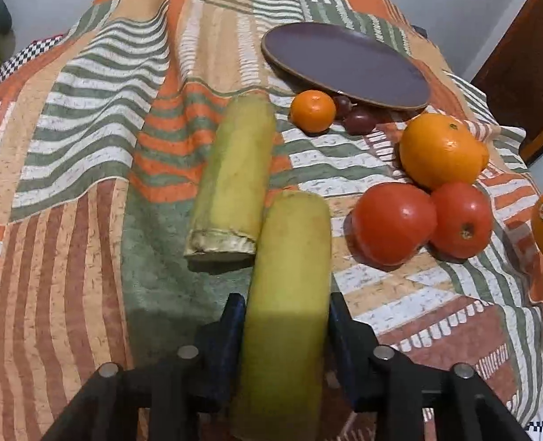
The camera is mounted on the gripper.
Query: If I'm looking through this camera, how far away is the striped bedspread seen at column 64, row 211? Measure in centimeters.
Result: Maybe 12.9 centimeters.
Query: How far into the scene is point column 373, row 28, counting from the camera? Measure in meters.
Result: Somewhere near 0.364 meters.
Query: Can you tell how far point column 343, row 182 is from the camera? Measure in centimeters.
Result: That's 17.0 centimeters.
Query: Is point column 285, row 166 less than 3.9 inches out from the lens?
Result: no
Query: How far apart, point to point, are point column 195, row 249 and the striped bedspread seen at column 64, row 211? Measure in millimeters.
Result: That's roughly 95 millimeters.
